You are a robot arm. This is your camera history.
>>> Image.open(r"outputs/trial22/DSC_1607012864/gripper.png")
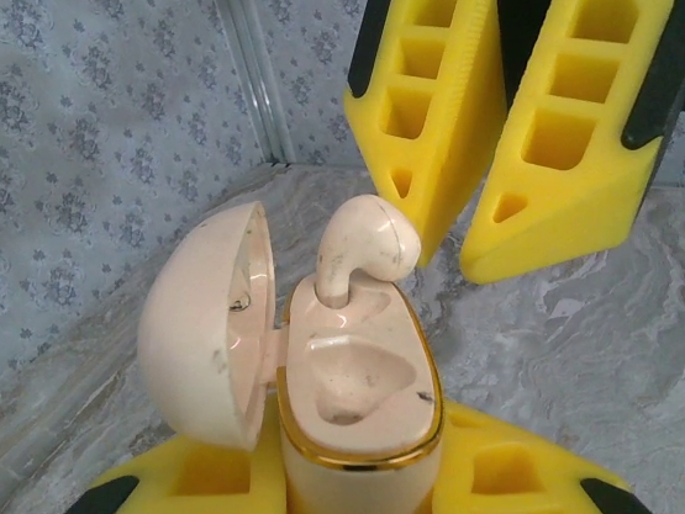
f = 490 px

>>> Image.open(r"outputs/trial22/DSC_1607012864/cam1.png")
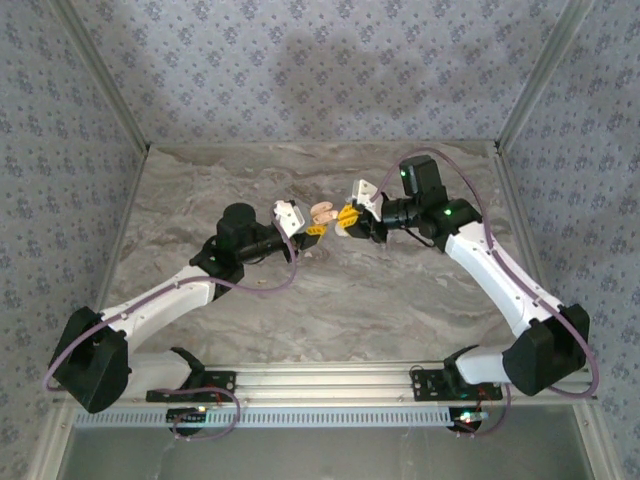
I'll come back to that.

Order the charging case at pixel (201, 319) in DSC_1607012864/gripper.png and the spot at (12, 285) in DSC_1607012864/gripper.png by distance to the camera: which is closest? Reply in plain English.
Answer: The charging case at pixel (201, 319) in DSC_1607012864/gripper.png is nearer the lens.
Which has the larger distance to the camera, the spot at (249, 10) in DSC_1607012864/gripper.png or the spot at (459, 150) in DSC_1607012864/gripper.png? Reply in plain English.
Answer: It's the spot at (249, 10) in DSC_1607012864/gripper.png.
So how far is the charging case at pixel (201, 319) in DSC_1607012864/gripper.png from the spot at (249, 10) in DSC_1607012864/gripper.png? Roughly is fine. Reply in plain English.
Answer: Somewhere around 0.77m.
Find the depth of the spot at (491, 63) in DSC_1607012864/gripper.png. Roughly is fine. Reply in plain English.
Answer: Roughly 0.09m from the viewpoint.
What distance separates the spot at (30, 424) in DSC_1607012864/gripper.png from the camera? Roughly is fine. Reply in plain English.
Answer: About 0.44m.
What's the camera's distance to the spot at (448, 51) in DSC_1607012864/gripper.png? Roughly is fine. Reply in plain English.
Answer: About 0.08m from the camera.
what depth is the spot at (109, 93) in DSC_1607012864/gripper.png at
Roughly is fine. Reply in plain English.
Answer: 0.58m.
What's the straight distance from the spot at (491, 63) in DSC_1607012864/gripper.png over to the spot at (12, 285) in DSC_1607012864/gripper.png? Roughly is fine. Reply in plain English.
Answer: Approximately 0.56m.
